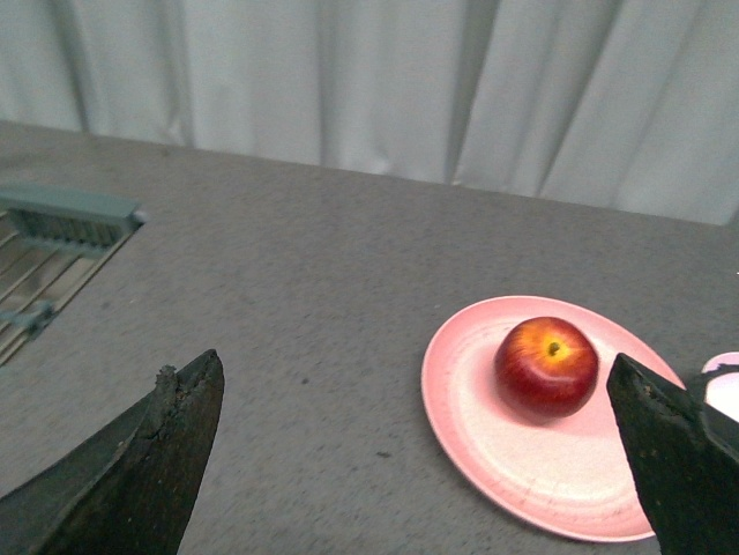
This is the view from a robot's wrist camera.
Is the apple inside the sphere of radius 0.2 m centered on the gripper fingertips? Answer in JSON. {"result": false}
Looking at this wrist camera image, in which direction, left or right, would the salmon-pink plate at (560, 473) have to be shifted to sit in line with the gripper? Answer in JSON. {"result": "left"}
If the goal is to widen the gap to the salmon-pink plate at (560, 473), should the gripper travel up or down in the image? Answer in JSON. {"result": "up"}
